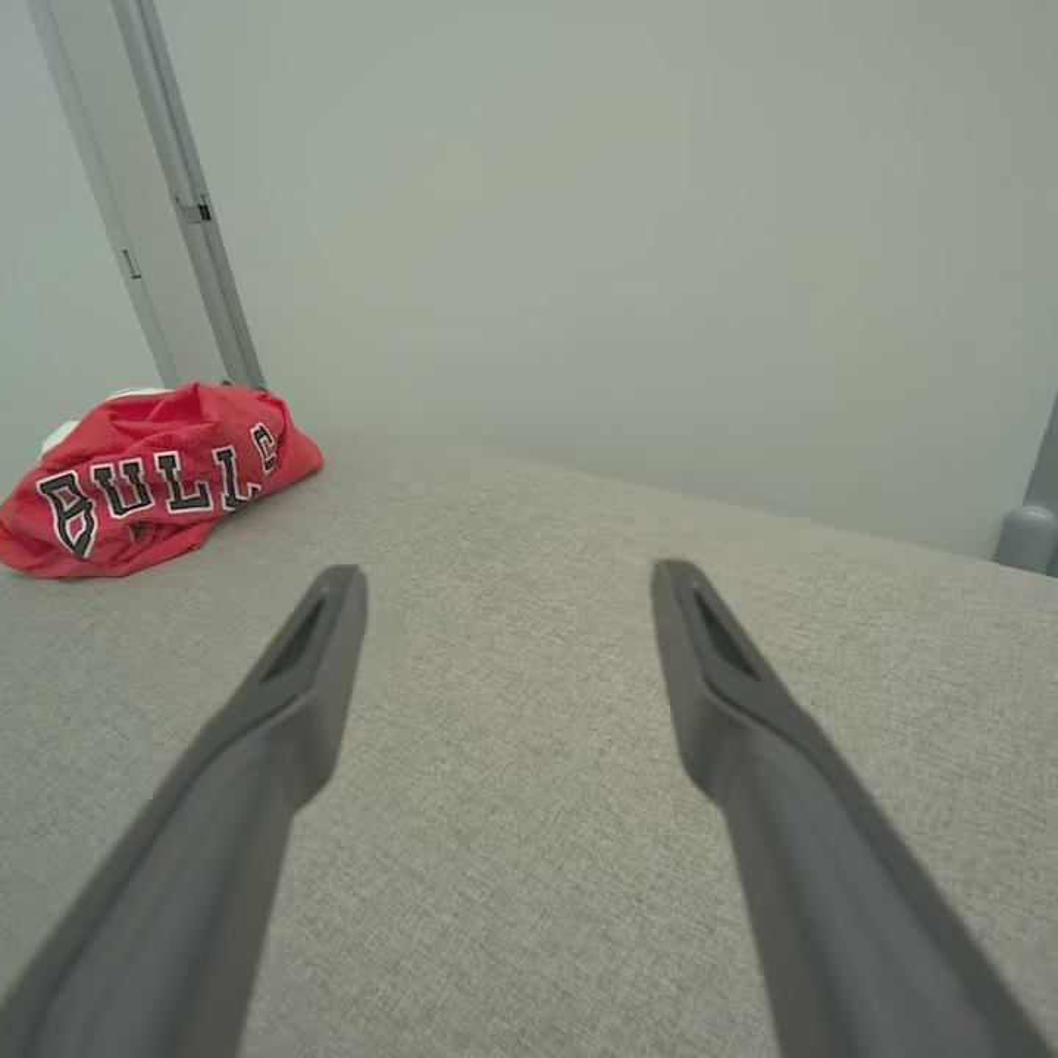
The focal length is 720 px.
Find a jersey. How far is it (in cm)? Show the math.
Pixel: (153, 479)
Edges: (97, 407), (188, 551)
Span in the image = sqrt((188 - 97)^2 + (551 - 407)^2) = 170 px
Actual span: about 9.5 cm
Distance from the camera = focal length * actual span / span in the image = 720 * 9.5 / 170 = 40.2 cm
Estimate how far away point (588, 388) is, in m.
0.708
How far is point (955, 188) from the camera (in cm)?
48.1
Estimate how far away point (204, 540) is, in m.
0.424
